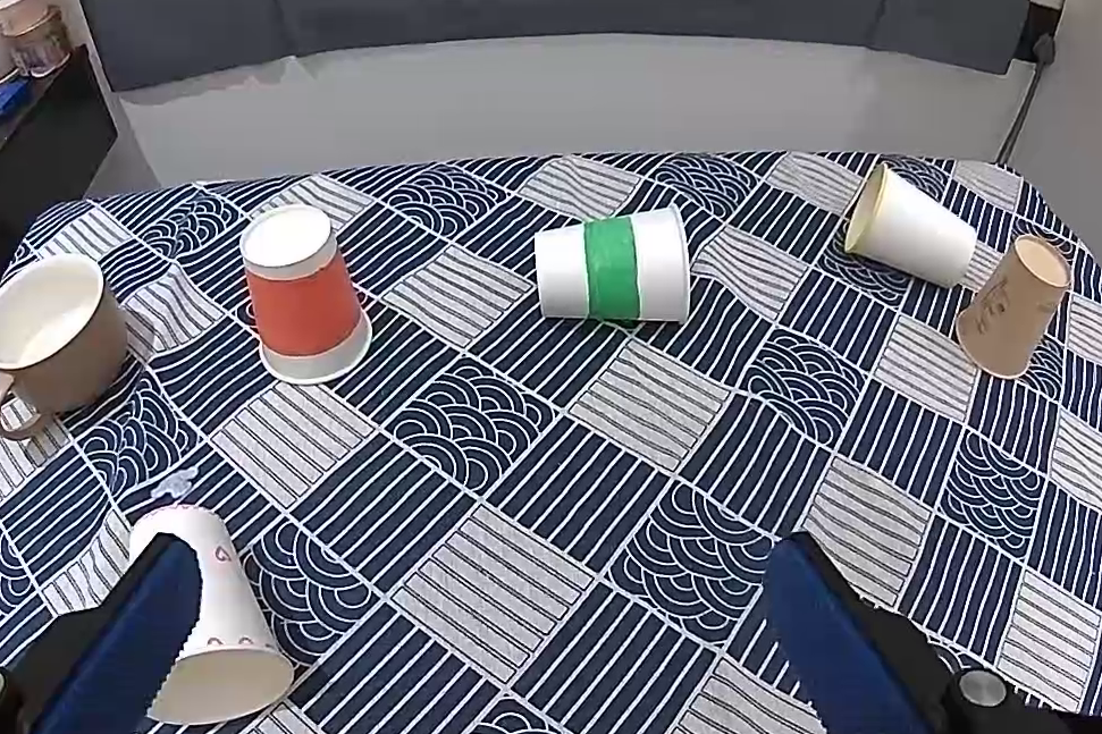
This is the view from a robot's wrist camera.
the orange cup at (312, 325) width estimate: 5.8 cm
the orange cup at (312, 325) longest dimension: 10.8 cm
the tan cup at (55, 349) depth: 36.0 cm
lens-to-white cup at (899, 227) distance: 42.9 cm
